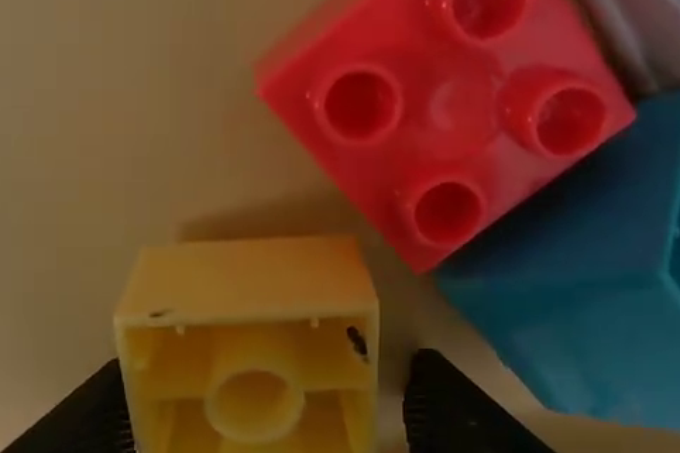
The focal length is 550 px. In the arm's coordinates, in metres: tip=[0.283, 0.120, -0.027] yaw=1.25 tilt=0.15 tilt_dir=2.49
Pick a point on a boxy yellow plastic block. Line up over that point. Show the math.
Boxy yellow plastic block: pixel (247, 275)
Spot straight below the gripper: (274, 384)
Offset right in the image: about -0.004 m
Offset up in the image: about 0.028 m
Image right, in the arm's axes = (cos(yaw), sin(yaw)) = (cos(1.25), sin(1.25)) = (0.315, 0.949)
Image up, in the arm's axes = (-sin(yaw), cos(yaw)) = (-0.949, 0.315)
Move = offset right * image right + offset up * image up = -0.004 * (0.315, 0.949) + 0.028 * (-0.949, 0.315) = (-0.028, 0.005) m
New position = tip + move = (0.283, 0.120) + (-0.028, 0.005) = (0.255, 0.125) m
Length of the move = sqrt((-0.028)^2 + 0.005^2) = 0.028 m
Lined up to begin with (within 0.02 m)? 0.028 >= 0.02, so no
